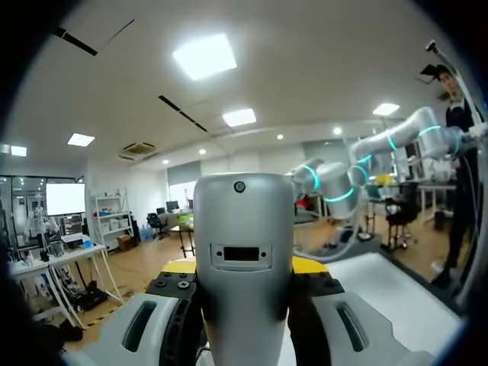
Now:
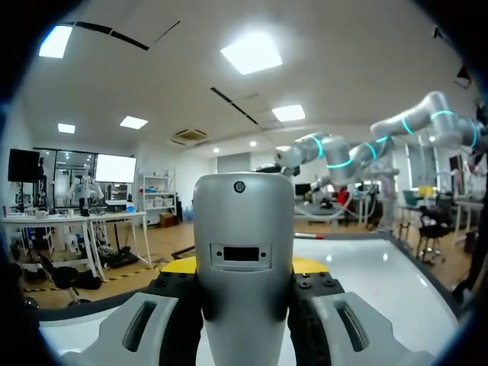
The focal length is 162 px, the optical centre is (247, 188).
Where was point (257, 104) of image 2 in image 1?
[206, 111]
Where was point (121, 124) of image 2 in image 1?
[69, 143]
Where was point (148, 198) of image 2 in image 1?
[103, 222]
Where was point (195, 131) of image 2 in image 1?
[143, 144]
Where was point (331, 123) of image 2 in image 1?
[282, 125]
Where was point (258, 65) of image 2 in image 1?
[211, 68]
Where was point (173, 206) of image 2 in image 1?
[129, 226]
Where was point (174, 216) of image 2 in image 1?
[132, 237]
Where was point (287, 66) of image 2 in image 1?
[241, 69]
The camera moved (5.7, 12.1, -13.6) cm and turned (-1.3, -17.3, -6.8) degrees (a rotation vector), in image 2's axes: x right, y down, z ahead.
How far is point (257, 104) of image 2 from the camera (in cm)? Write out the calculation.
In image 1: (206, 111)
Lens distortion: too large to triangulate
Depth ≈ 283.3 cm
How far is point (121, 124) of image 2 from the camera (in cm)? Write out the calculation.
In image 1: (69, 143)
Lens distortion: too large to triangulate
Depth ≈ 269.0 cm
